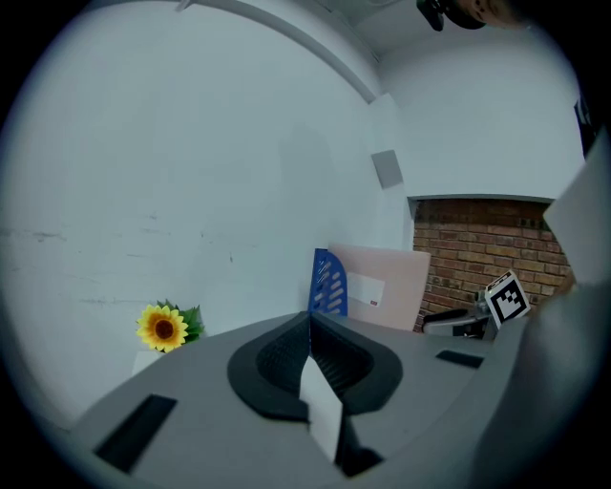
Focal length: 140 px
1. What is the depth value of pixel (347, 153) in mm?
About 602 mm
2. How much extra depth does pixel (398, 153) have over the folder at (382, 286) in mm?
About 394 mm
3. Is pixel (253, 142) out past 800 mm from the camera? (Y/N)
N
